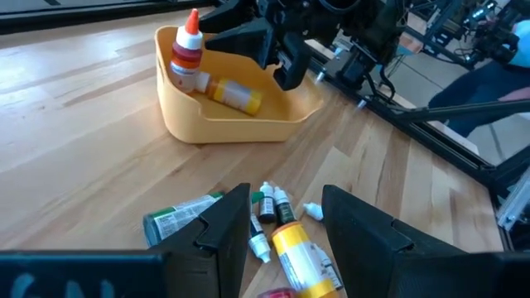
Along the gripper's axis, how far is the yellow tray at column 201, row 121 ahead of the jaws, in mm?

Something like 195 mm.

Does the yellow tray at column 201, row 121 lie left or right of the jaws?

Going by the photo, left.

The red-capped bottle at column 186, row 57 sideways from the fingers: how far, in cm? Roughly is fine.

11 cm to the left to line up with the red-capped bottle at column 186, row 57.

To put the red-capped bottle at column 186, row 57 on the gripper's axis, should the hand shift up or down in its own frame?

In the gripper frame, pointing straight at the red-capped bottle at column 186, row 57 requires the gripper to move up.

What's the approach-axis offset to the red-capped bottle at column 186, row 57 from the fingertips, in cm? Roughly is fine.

24 cm more.

